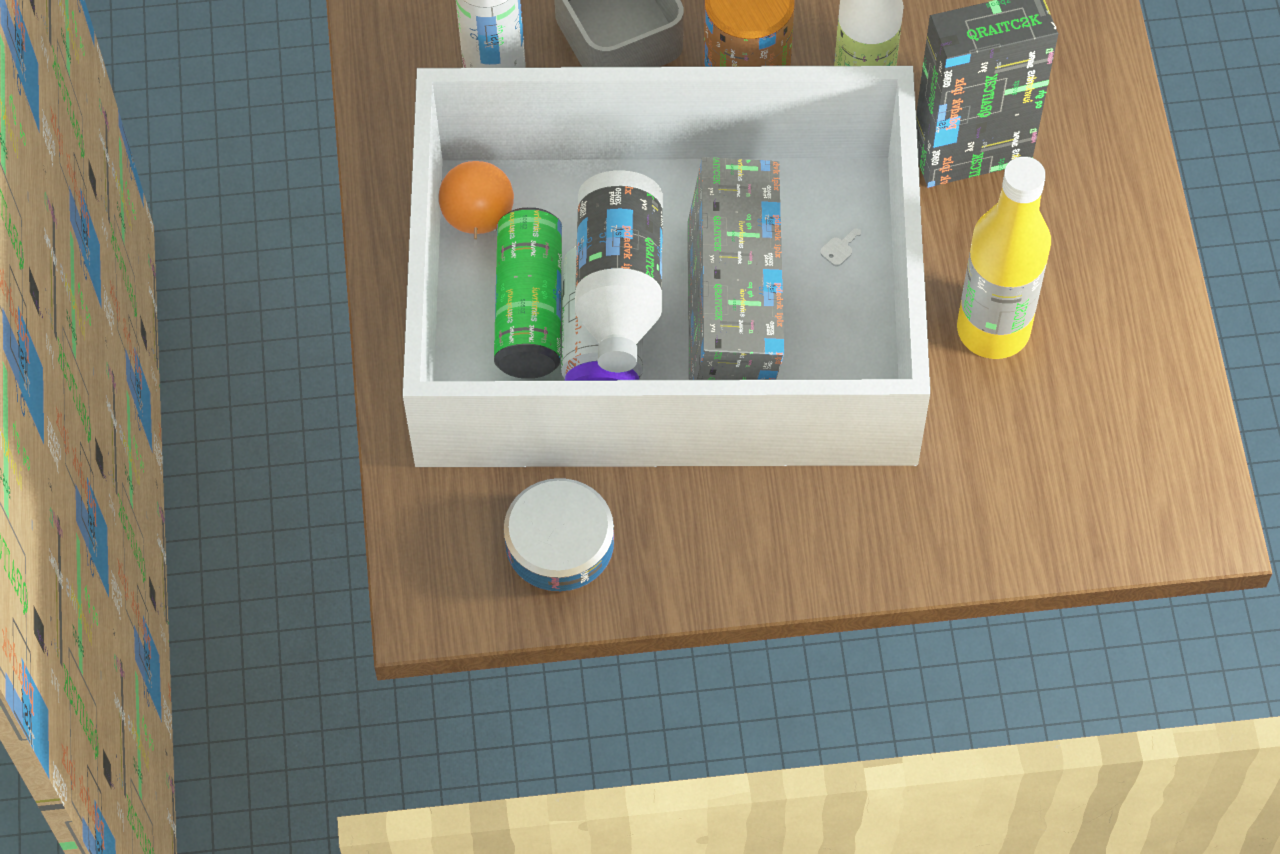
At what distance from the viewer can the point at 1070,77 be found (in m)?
2.45

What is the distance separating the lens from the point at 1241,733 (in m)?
1.84

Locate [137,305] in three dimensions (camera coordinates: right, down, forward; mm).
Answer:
(-554, -134, 3164)

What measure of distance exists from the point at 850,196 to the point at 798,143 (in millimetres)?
62

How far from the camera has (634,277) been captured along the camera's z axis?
220.5 centimetres

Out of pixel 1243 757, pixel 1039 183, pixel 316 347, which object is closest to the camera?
pixel 1243 757

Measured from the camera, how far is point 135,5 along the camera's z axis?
353.6 cm

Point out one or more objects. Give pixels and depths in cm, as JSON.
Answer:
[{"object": "bottle", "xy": [619, 263], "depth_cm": 220.9}, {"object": "key", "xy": [839, 248], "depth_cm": 236.7}]

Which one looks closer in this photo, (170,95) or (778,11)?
(778,11)

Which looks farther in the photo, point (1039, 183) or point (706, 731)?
point (706, 731)

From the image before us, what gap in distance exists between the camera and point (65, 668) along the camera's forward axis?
2.44 m

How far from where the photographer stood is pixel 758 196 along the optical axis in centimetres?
227.6

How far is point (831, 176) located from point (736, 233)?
178 millimetres

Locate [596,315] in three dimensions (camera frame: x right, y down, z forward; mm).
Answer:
(-33, -86, 2205)

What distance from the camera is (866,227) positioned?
2.38 meters

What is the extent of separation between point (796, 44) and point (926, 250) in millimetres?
231

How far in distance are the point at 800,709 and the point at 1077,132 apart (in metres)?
0.90

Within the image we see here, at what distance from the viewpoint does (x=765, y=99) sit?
7.655ft
